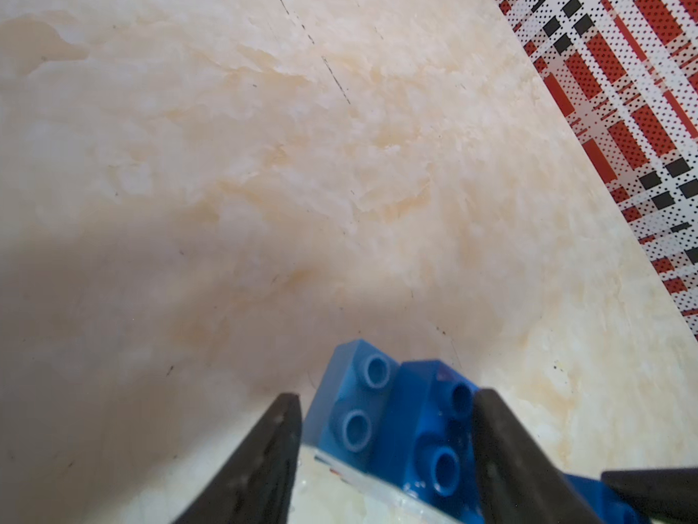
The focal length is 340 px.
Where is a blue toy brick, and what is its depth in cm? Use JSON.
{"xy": [346, 410], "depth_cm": 10.5}
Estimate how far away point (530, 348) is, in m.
0.265
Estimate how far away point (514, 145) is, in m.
0.372
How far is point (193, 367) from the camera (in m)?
0.152
